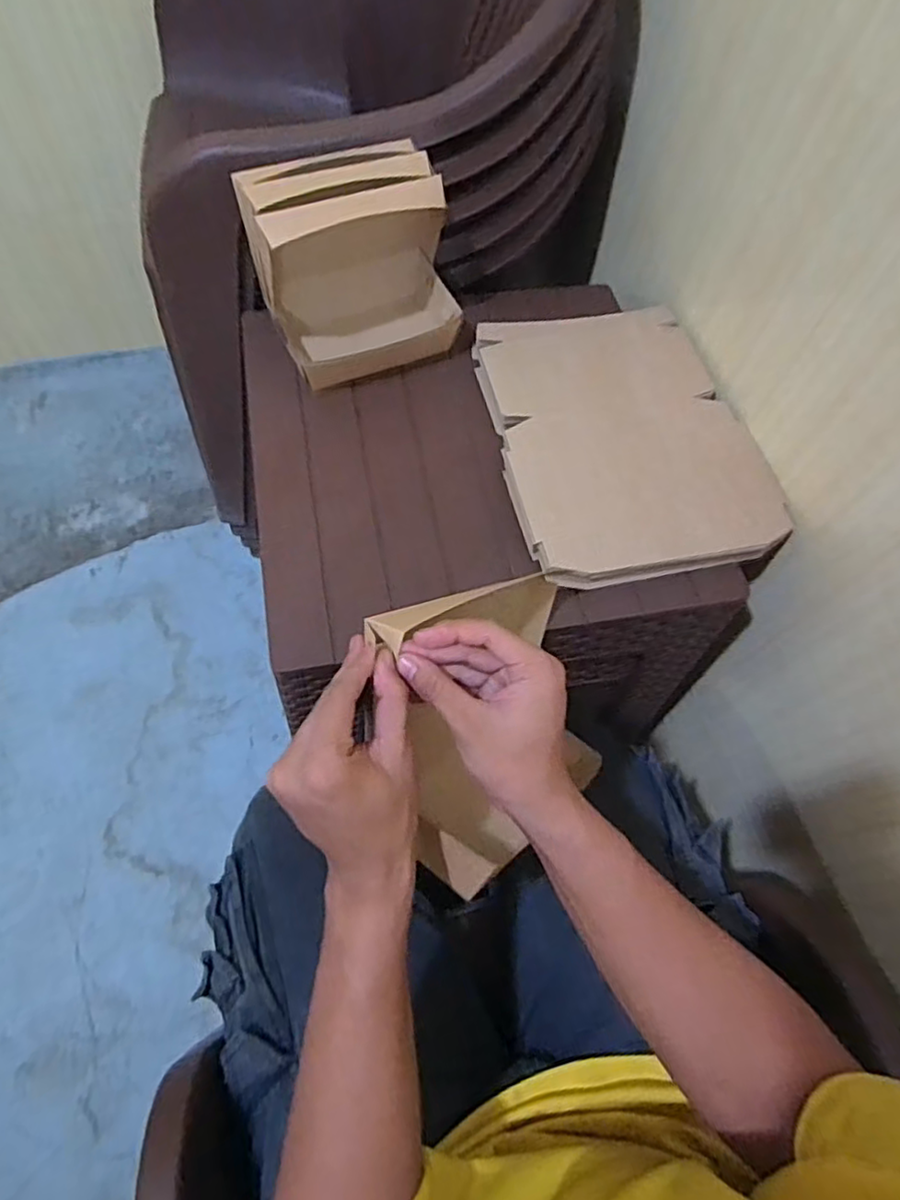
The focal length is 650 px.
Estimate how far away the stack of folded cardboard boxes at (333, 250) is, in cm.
66.5
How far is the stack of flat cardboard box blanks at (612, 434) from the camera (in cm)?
66.7
